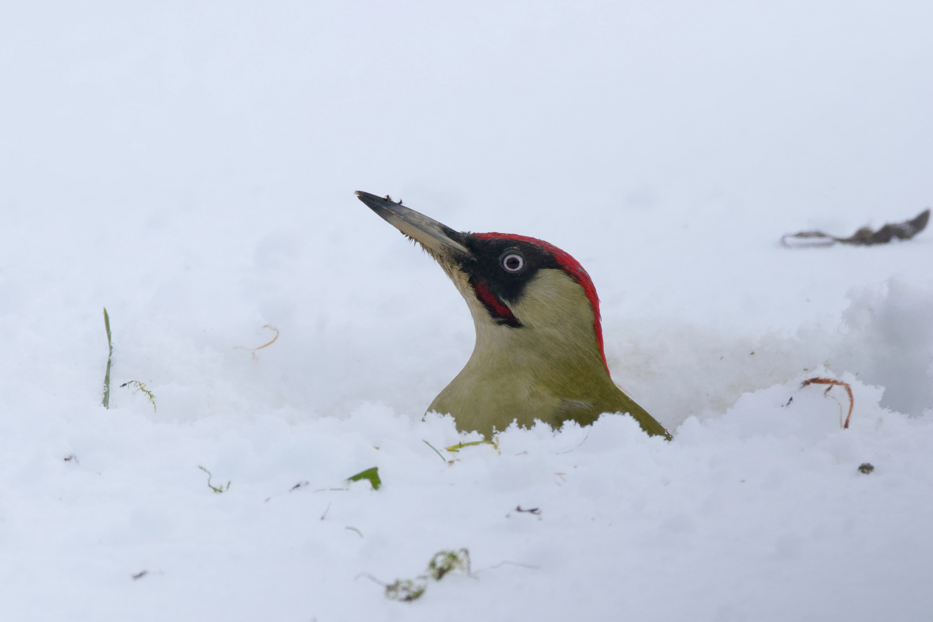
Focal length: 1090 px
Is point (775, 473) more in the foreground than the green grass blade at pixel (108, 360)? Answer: yep
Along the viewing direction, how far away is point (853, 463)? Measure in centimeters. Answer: 30 centimeters
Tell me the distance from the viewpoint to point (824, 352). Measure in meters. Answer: 0.47 meters
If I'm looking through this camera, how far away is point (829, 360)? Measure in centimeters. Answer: 46 centimeters
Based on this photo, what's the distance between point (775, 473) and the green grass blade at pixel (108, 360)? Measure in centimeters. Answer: 26 centimeters
